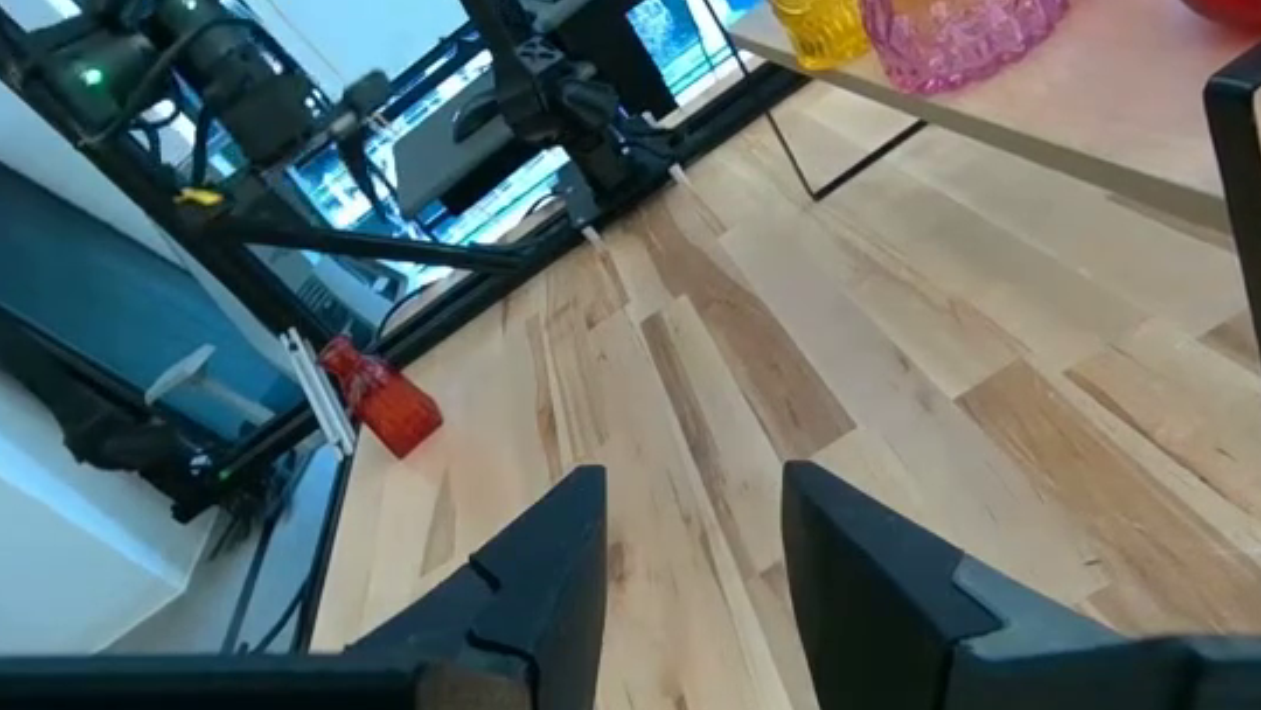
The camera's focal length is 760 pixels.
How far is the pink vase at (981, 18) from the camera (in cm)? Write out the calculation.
True size ≈ 6.7 cm
Endpoints: (865, 18), (1059, 18)
Size in the image = 1059 - 865 = 194 px
Distance = focal length × true size / size in the image = 760 × 6.7 / 194 = 26.2 cm
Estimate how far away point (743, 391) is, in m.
0.468
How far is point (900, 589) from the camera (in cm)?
6.8
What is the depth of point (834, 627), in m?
0.083
